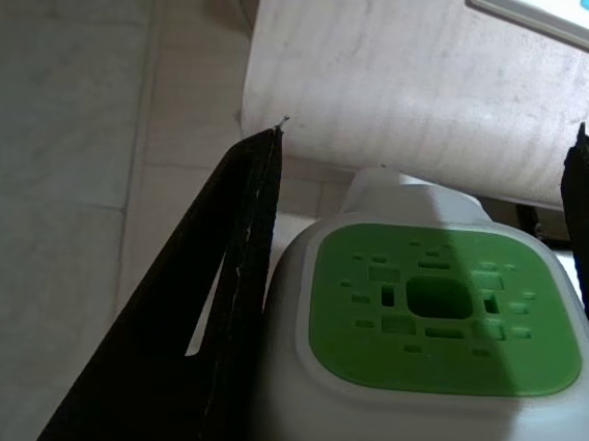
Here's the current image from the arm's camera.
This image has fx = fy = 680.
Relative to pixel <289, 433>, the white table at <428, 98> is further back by 28.2 cm.
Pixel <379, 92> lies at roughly 35.6 cm from the camera.
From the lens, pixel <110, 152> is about 112.3 cm away.
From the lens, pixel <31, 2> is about 111.6 cm away.
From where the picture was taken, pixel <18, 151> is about 113.9 cm away.
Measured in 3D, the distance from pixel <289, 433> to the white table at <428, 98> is 30.5 cm.
